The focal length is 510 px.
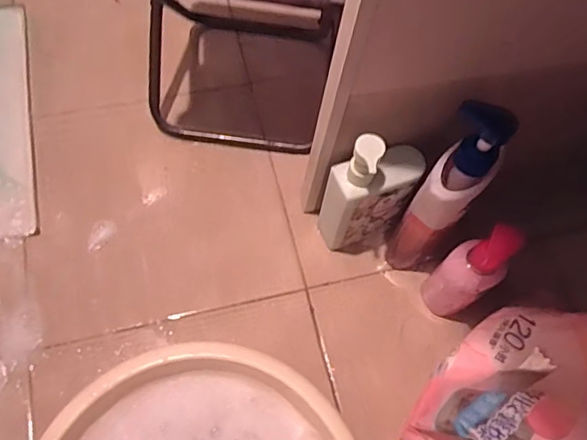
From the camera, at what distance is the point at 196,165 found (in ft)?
2.27

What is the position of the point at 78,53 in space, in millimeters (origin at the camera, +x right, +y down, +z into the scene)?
(-310, -240, 742)

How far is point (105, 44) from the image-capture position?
755 mm

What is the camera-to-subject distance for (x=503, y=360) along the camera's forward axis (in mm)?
528

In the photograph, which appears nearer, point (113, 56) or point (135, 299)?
point (135, 299)

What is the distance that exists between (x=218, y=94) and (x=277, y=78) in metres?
0.09

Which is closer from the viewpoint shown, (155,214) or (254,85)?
(155,214)

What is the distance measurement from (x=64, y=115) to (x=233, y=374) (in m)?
0.43

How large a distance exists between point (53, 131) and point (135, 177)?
0.13m

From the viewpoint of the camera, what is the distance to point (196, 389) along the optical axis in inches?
19.74

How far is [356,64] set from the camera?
1.375ft

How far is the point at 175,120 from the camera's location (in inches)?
28.02

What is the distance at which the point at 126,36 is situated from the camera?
29.77 inches

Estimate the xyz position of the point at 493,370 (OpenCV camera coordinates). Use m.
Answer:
(0.206, 0.155, 0.530)

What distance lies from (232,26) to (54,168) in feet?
1.15

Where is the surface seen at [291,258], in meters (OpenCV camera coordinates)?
(-0.003, 0.049, 0.659)

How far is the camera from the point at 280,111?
72.1cm

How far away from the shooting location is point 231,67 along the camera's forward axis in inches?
30.16

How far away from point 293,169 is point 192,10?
0.31 m

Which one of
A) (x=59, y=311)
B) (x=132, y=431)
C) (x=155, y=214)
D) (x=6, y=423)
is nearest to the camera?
(x=132, y=431)

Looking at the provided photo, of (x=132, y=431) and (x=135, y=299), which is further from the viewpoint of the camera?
(x=135, y=299)

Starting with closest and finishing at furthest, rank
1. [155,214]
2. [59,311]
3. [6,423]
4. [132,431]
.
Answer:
[132,431]
[6,423]
[59,311]
[155,214]

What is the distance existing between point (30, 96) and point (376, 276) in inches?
21.03
